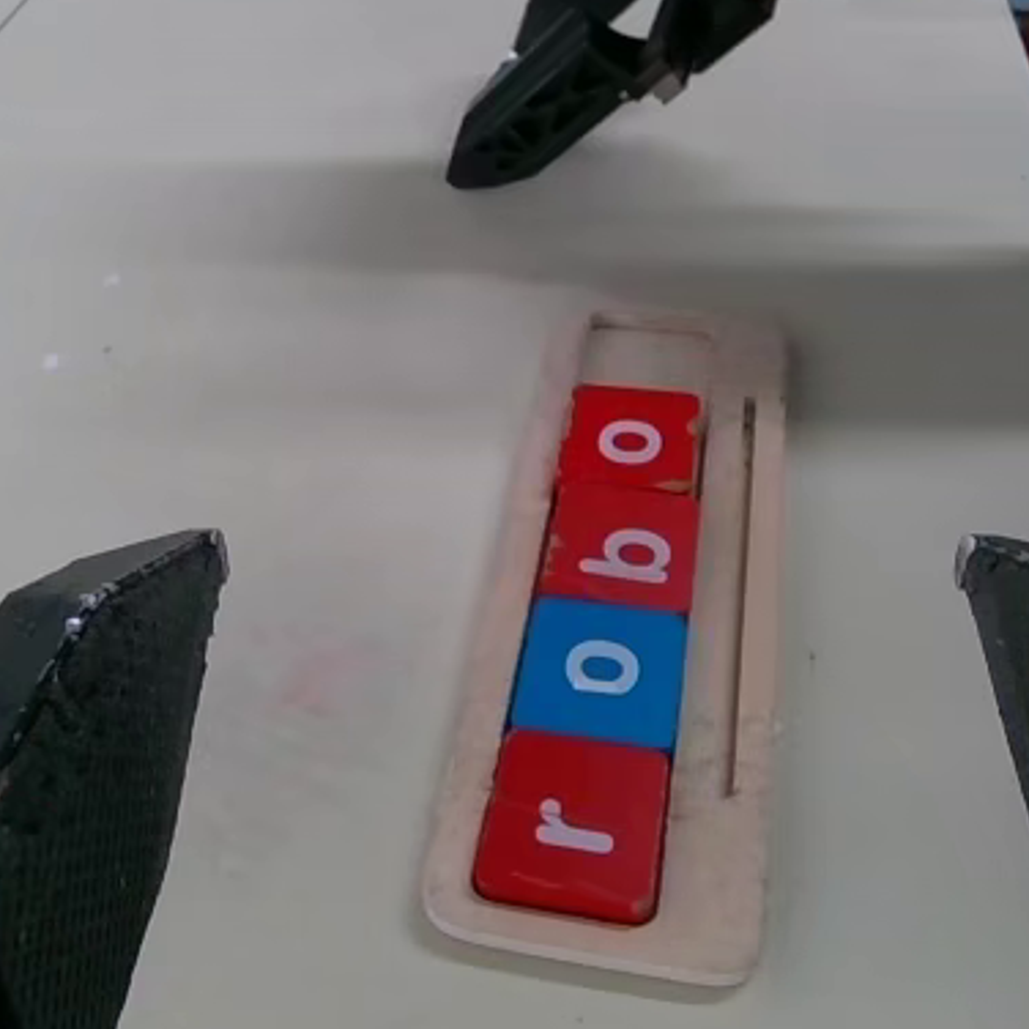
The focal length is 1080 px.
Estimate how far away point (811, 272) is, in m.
0.302
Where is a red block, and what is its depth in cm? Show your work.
Location: (570, 841)
Endpoints: (489, 810), (661, 841)
Size in the image = √((661 - 489)² + (841 - 810)²) = 175 px
Real size ≈ 3.1 cm
Distance from the camera = focal length · real size / size in the image = 1080 · 3.1 / 175 = 19.1 cm
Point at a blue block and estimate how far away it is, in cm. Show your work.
Location: (600, 669)
Endpoints: (520, 658), (682, 684)
Size in the image = √((682 - 520)² + (684 - 658)²) = 164 px
Real size ≈ 3.2 cm
Distance from the camera = focal length · real size / size in the image = 1080 · 3.2 / 164 = 21.1 cm
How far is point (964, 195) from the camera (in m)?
0.326
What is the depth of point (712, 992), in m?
0.179
